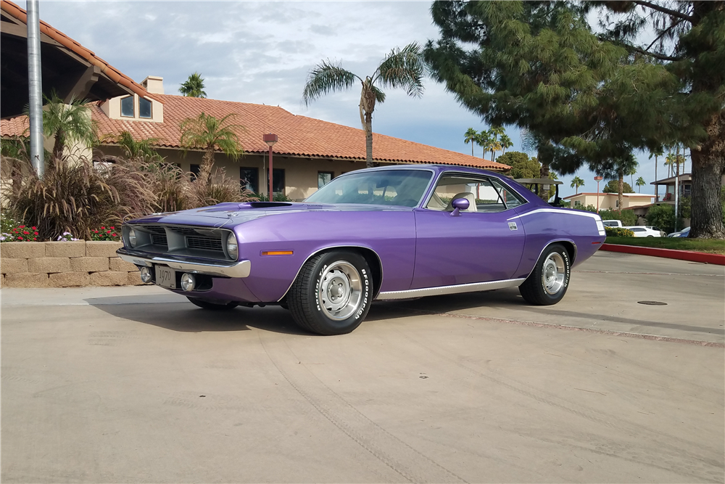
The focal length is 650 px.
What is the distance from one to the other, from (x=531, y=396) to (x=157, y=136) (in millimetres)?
21677

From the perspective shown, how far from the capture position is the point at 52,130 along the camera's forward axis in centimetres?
1274

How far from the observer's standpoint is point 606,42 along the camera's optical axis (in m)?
16.6

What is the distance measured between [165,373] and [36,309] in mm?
3040

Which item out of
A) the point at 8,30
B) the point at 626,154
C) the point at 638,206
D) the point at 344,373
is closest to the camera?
the point at 344,373

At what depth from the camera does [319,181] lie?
2775 centimetres

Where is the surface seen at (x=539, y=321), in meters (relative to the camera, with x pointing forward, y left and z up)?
(6.22, -1.70, -0.76)

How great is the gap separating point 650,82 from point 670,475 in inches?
560

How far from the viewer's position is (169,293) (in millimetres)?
8023

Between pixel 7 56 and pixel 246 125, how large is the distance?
13636 millimetres

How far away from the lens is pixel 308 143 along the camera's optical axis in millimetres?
27047

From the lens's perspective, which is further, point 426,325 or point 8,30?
point 8,30

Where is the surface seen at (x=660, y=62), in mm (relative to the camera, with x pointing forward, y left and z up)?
(17844, -8186, 4914)

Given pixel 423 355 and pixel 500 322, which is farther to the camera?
pixel 500 322

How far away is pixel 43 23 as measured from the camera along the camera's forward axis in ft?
42.0

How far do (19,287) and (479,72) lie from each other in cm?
1593

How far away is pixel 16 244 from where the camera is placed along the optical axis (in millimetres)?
7980

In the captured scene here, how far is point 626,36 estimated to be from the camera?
754 inches

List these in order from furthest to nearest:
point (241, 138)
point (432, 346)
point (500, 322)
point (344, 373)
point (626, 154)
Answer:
point (241, 138), point (626, 154), point (500, 322), point (432, 346), point (344, 373)

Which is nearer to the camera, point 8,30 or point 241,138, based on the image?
point 8,30

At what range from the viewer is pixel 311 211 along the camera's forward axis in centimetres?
523

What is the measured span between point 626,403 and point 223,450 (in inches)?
91.0

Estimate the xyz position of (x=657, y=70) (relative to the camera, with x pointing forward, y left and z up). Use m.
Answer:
(15.47, -7.03, 4.09)
